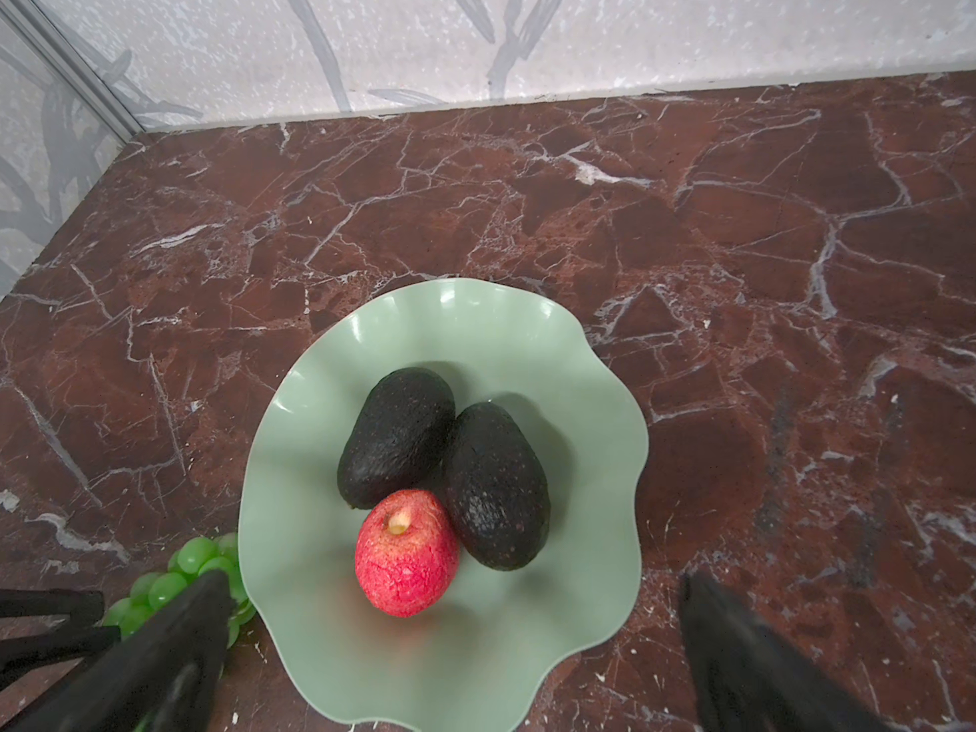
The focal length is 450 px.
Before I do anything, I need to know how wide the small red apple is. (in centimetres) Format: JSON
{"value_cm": 5.4}
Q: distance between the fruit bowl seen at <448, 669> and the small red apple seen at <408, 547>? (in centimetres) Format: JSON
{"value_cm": 5.5}
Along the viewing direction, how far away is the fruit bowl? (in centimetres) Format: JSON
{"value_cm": 21.6}
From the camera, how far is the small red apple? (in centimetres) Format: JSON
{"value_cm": 23.2}
